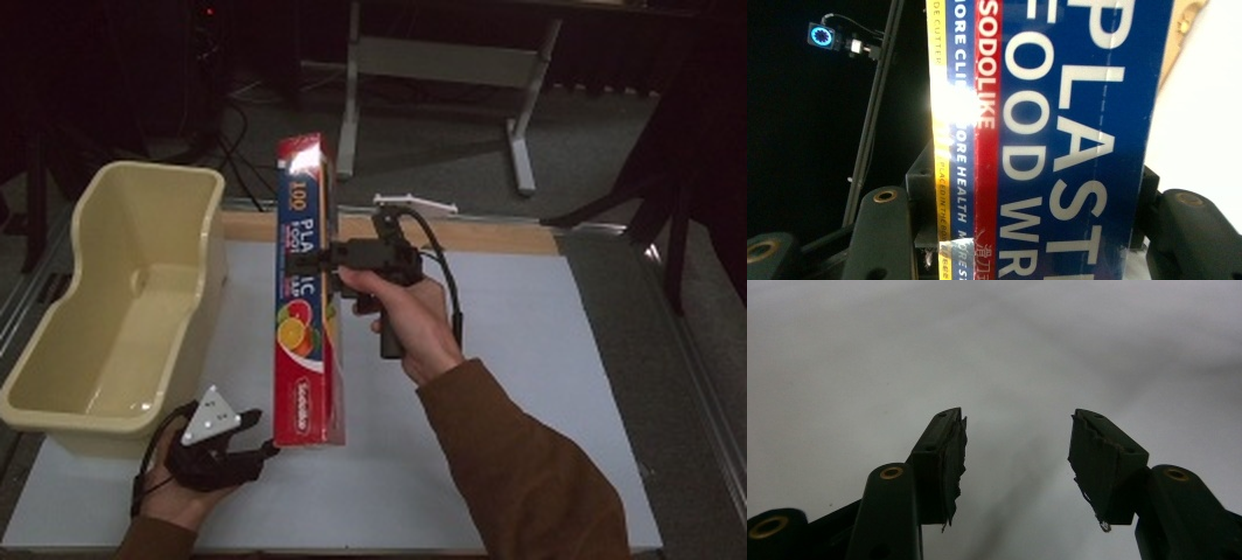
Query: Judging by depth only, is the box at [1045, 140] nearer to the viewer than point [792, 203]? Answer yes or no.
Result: Yes
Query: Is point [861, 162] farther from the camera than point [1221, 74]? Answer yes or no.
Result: Yes
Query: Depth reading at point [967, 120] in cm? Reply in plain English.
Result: In this image, the depth of point [967, 120] is roughly 6.3 cm.
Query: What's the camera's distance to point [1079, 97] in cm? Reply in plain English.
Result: The camera's distance to point [1079, 97] comes out to 6.2 cm.
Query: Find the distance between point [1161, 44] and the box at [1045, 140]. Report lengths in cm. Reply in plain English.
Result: Measured in 3D, the distance from point [1161, 44] to the box at [1045, 140] is 3.5 cm.
